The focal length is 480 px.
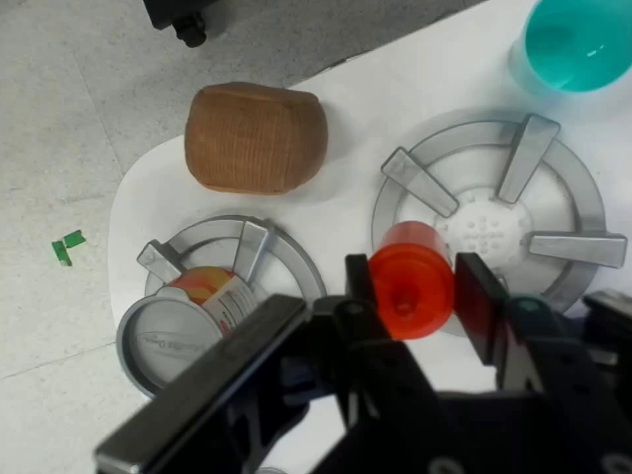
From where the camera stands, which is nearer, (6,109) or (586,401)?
(586,401)

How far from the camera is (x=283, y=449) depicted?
36.3cm

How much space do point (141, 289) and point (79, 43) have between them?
25.72 inches

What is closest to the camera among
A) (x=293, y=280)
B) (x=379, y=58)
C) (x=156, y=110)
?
(x=379, y=58)

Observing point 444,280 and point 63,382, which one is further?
point 63,382

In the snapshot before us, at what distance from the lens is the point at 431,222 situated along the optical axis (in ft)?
0.96

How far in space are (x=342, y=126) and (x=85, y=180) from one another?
712 millimetres

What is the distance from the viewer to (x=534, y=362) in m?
0.10

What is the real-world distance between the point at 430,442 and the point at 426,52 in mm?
256

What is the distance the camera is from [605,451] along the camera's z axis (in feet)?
0.23

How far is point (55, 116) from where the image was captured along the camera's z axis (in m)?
0.86

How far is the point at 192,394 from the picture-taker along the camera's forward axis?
0.305 feet

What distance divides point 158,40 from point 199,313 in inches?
26.49

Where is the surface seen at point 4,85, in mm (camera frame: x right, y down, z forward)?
(-550, -267, 875)

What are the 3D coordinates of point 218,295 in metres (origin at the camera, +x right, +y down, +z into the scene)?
(-0.056, 0.034, 0.278)

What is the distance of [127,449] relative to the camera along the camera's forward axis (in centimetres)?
8.0

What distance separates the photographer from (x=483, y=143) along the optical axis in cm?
27.6

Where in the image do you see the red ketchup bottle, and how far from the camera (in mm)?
[401,299], 170 mm
